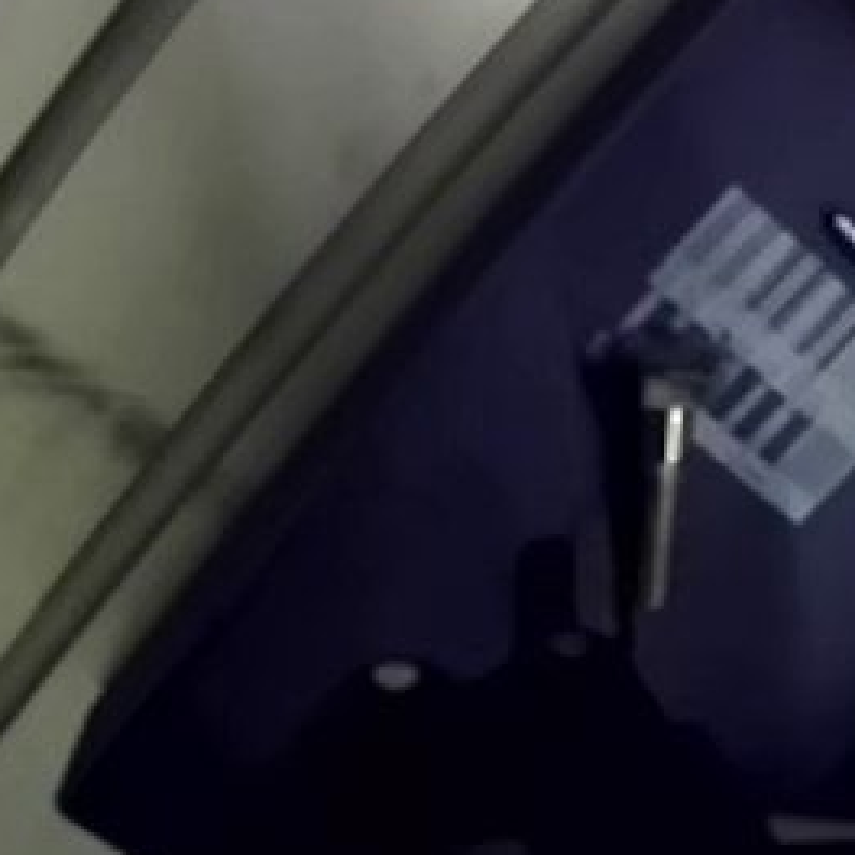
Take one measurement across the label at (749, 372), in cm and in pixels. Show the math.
Actual span ≈ 3.4 cm
Edge pixels: (695, 429), (839, 280)
Apparent span = √((839 - 695)² + (429 - 280)²) = 207 px
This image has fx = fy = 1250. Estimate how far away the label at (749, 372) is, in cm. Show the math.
Depth = focal length × actual span / apparent span = 1250 × 3.4 / 207 = 20.5 cm
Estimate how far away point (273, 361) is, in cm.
20.6
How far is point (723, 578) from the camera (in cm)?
21.6
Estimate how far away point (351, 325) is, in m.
0.202
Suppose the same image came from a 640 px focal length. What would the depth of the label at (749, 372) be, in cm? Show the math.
Depth = focal length × actual span / apparent span = 640 × 3.4 / 207 = 10.5 cm
